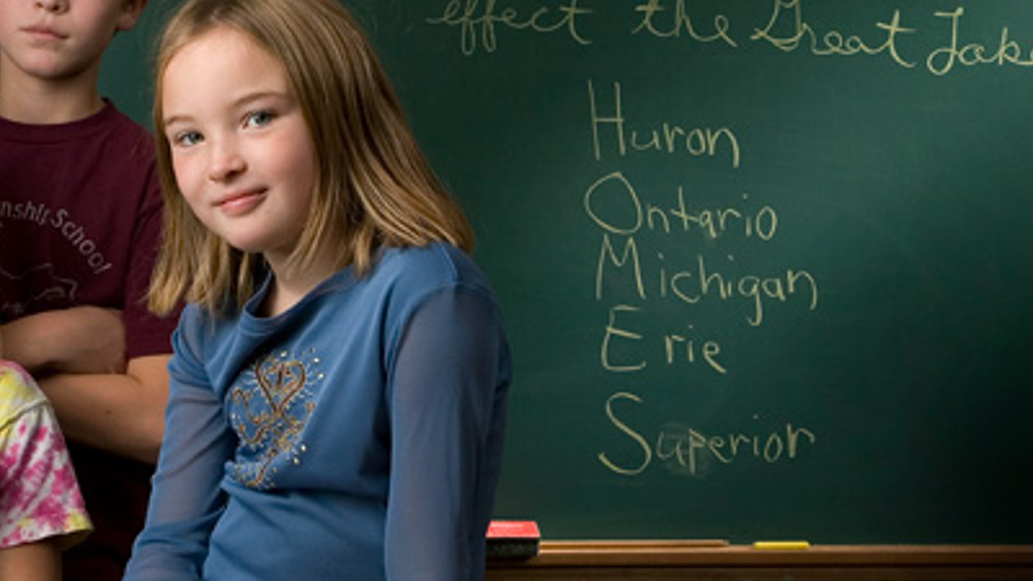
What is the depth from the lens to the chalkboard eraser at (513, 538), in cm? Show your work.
Edges: (485, 540), (541, 540)
Actual span across the line of sight ≈ 8.5 cm
Apparent span = 541 - 485 = 56 px
Focal length ≈ 1750 px
Depth = focal length * actual span / apparent span = 1750 * 8.5 / 56 = 265.6 cm
